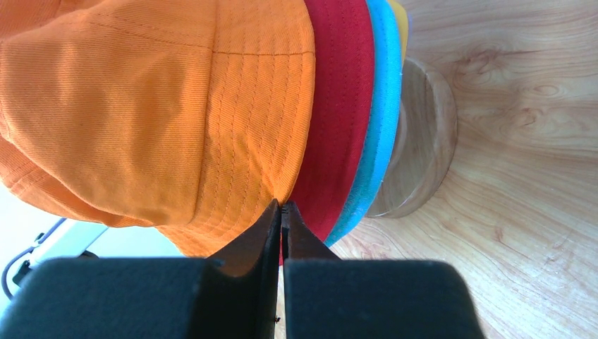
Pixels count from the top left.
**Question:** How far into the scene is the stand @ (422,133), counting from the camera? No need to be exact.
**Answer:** About 238 millimeters

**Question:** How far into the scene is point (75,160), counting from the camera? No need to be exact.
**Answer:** About 135 millimeters

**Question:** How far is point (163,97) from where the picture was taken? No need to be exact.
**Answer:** About 140 millimeters

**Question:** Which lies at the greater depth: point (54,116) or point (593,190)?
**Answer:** Point (593,190)

